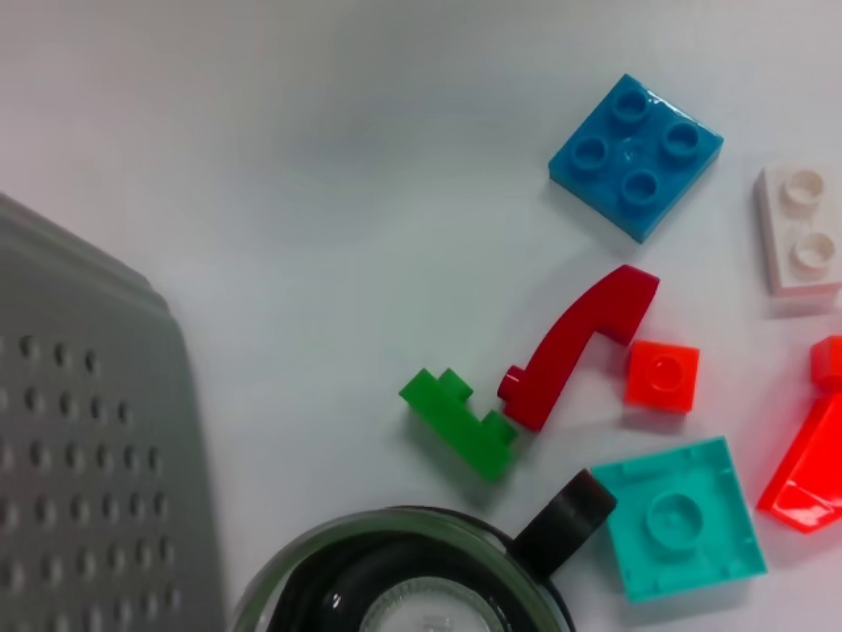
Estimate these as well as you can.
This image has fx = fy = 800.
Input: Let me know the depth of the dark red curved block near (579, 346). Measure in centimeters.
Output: About 19.9 cm.
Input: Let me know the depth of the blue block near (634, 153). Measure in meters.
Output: About 0.207 m.
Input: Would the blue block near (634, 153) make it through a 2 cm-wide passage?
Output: No.
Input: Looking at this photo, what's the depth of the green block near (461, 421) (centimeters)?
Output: About 19.8 cm.
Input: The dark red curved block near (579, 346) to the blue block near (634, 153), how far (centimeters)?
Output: About 5.3 cm.
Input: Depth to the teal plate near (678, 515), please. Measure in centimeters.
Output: About 18.8 cm.
